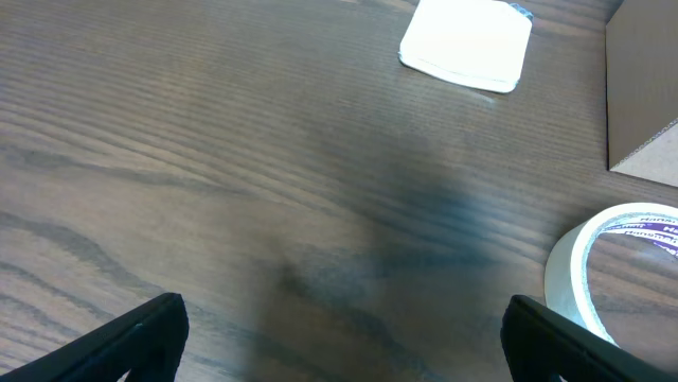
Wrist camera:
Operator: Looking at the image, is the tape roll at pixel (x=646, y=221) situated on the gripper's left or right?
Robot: Relative to the gripper, the tape roll at pixel (x=646, y=221) is on the right.
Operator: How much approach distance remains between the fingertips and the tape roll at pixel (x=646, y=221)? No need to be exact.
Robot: Along the tool axis, the tape roll at pixel (x=646, y=221) sits beyond the tool tip by 8 cm.
